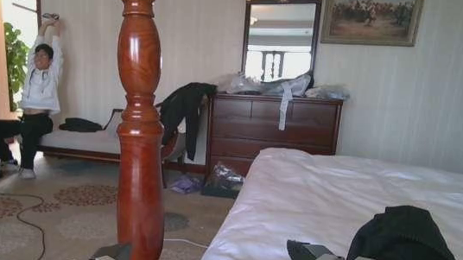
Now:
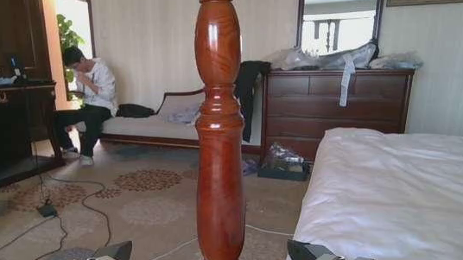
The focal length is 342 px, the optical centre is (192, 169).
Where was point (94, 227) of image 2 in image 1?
[28, 241]
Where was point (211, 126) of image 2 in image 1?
[131, 132]
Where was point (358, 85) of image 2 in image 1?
[295, 112]
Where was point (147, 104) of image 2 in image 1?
[94, 120]
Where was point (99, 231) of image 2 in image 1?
[33, 245]
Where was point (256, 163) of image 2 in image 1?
[200, 182]
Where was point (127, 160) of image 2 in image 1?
[70, 174]
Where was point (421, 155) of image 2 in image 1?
[338, 174]
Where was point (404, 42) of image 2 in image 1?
[335, 76]
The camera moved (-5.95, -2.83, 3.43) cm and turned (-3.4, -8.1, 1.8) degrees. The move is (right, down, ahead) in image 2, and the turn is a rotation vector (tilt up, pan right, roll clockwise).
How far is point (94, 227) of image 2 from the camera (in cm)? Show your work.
Same point in image 1: (28, 241)
Lens distortion: small
Without the rotation = (28, 241) rotated by (3.4, 8.1, -1.8) degrees = (87, 221)
Shift in x = 87 - 94 = -7 px, too small to triangulate
Depth ~ 207.0 cm
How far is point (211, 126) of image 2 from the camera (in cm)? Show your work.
Same point in image 1: (131, 132)
Lens distortion: small
Without the rotation = (131, 132) rotated by (3.4, 8.1, -1.8) degrees = (178, 113)
Shift in x = 178 - 211 = -33 px
Pixels from centre = 178 - 192 = -14 px
Depth = (focal length * move right - pixels from centre * move ahead) / shift = (342 * (-5.95) - (-14) * 3.43) / (-33) = (-2034.9 - (-48.02)) / (-33) = -1986.88 / (-33) = 60.2 cm
